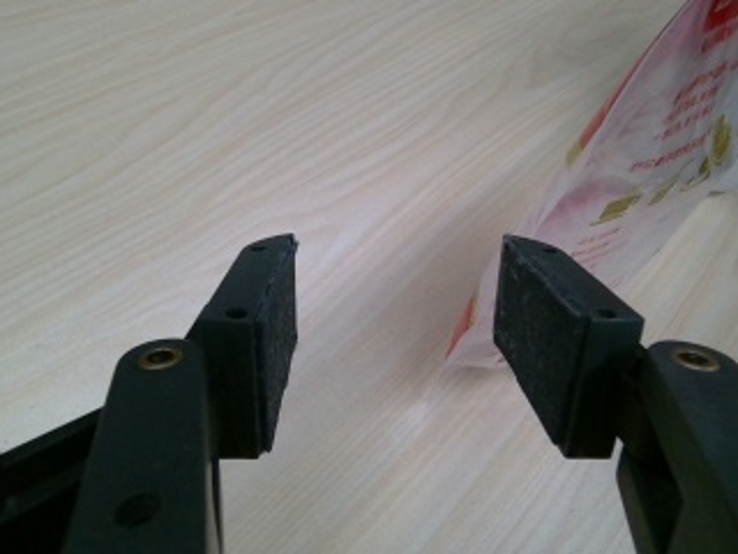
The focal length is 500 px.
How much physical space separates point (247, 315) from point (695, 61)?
0.446 feet

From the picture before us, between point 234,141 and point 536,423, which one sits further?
point 234,141

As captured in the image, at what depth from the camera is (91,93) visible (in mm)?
296

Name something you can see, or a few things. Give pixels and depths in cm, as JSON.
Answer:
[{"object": "pouch", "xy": [683, 128], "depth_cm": 14.8}]

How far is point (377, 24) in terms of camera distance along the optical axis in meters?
0.383

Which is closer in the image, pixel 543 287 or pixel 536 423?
pixel 543 287

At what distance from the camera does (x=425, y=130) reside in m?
0.322

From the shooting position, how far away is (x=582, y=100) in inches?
14.44

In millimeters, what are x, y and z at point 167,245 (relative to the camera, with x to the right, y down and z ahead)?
(-100, -15, 246)

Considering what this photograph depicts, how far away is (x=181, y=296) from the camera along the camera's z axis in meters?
0.232

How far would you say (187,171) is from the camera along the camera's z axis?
27.4 cm

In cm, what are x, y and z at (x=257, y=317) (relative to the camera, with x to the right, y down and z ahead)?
(-1.8, 0.7, 8.2)

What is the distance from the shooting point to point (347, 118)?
0.317 m

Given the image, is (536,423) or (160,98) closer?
(536,423)

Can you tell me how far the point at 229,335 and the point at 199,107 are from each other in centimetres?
26.4

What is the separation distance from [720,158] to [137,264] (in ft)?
0.782

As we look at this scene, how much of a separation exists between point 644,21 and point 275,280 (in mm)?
498

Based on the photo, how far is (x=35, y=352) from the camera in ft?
0.682
